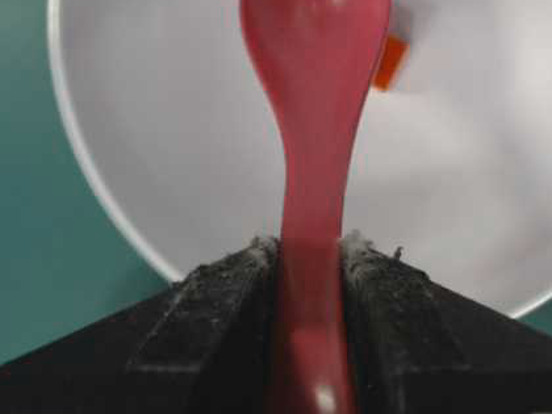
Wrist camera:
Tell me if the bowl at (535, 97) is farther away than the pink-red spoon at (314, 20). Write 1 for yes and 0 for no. 1
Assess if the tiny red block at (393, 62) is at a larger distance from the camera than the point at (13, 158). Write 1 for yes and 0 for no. 0
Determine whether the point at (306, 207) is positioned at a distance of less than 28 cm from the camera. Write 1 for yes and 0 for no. 1
